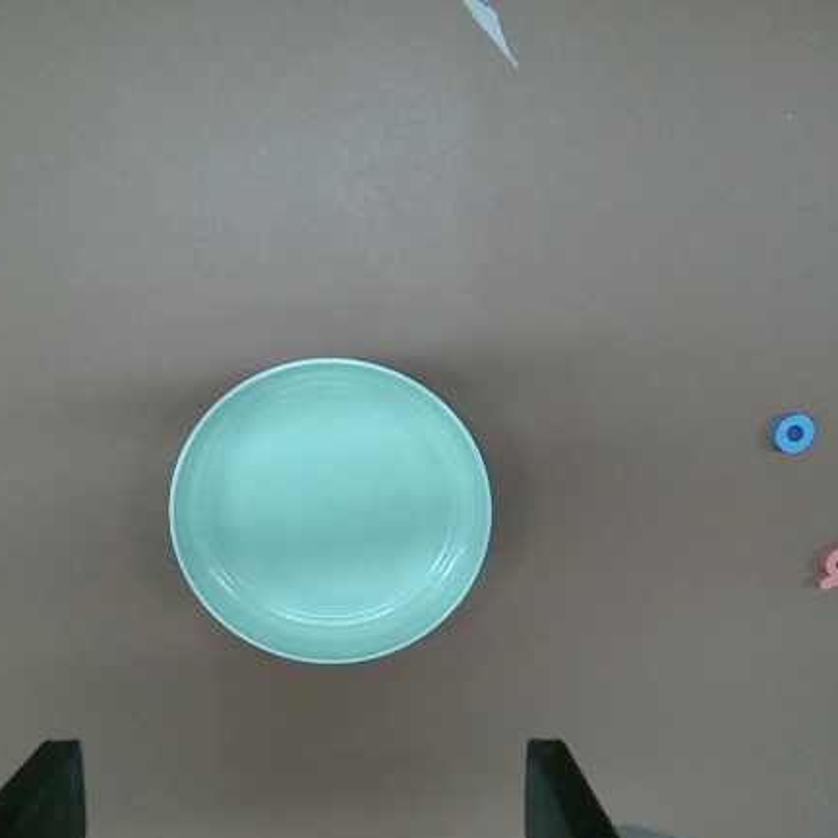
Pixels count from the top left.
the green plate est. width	7.7 inches
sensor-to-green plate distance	18.9 inches
